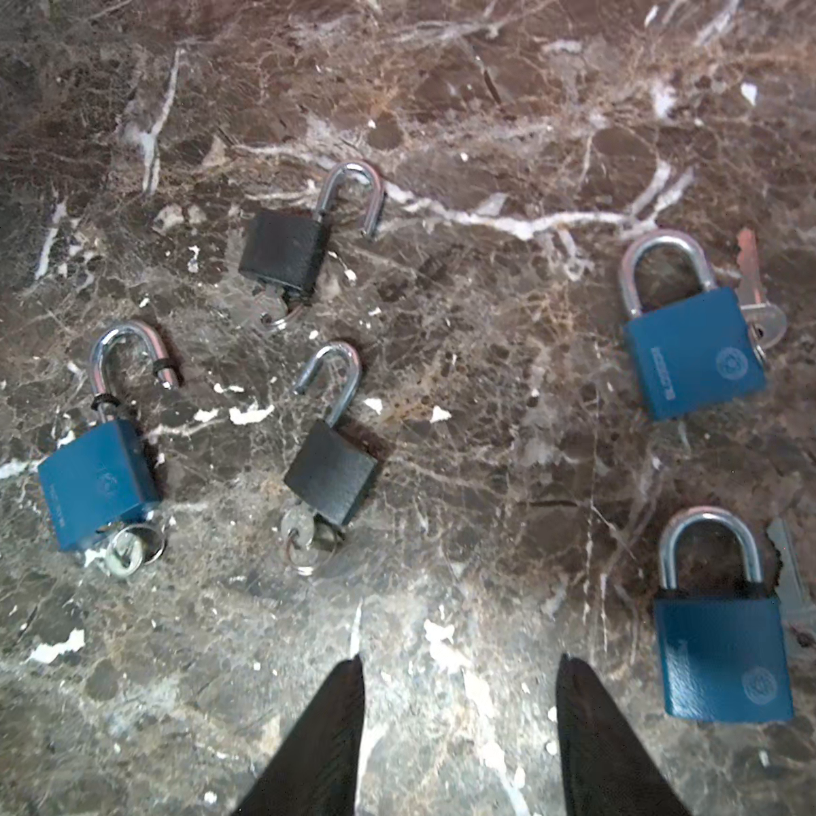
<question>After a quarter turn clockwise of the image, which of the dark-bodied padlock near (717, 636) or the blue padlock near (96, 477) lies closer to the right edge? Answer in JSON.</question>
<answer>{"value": "the blue padlock"}</answer>
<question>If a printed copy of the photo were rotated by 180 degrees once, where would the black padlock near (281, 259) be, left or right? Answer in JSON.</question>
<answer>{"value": "right"}</answer>
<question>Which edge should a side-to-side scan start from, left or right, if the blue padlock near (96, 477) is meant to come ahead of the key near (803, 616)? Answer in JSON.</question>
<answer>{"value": "left"}</answer>
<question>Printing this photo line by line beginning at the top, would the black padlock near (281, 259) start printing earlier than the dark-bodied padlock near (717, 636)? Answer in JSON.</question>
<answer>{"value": "yes"}</answer>
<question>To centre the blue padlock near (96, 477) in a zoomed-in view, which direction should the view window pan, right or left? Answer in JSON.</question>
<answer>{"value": "left"}</answer>
